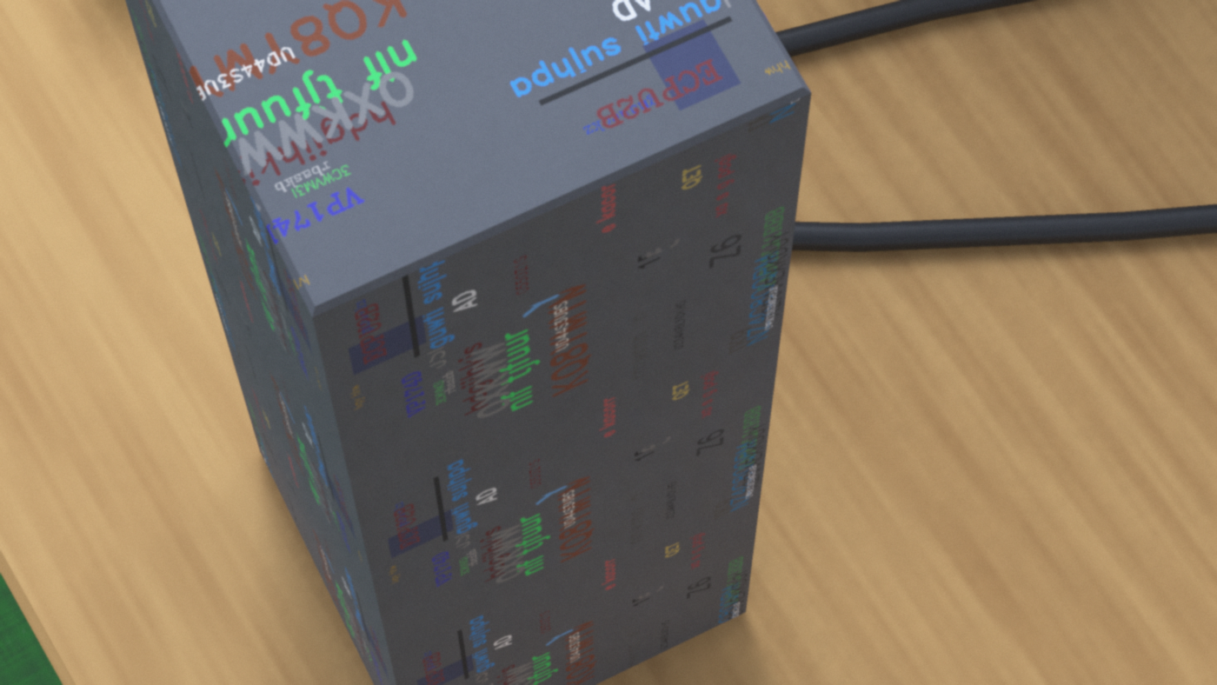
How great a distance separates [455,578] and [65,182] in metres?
0.164

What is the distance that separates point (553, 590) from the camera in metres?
0.477

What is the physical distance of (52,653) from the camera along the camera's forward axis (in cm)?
53.9

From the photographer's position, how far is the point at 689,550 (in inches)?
19.40

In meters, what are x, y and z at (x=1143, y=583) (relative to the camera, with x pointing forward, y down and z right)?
(0.543, 0.044, 0.097)

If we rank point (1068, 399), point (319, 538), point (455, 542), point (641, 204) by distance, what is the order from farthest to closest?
point (1068, 399) > point (319, 538) > point (455, 542) > point (641, 204)

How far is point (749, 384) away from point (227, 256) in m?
0.078

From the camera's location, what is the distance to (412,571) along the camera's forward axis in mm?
438

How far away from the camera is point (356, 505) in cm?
40.5

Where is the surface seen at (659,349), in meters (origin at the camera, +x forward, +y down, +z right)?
(0.408, 0.001, 0.007)

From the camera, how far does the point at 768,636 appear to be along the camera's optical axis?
539 mm

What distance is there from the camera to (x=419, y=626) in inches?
18.15

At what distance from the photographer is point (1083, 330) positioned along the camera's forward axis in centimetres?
56.3

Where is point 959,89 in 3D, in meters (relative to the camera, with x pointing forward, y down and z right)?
(0.584, -0.049, 0.069)

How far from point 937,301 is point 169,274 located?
0.146m

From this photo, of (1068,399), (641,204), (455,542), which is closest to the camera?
(641,204)

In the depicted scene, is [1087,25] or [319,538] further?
[1087,25]

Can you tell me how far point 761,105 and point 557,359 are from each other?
2.12 inches

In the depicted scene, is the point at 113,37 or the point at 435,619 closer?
the point at 435,619

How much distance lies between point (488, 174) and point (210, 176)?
56 mm

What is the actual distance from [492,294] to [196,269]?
213 mm

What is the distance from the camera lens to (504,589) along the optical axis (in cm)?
46.5

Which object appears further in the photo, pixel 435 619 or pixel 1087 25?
pixel 1087 25
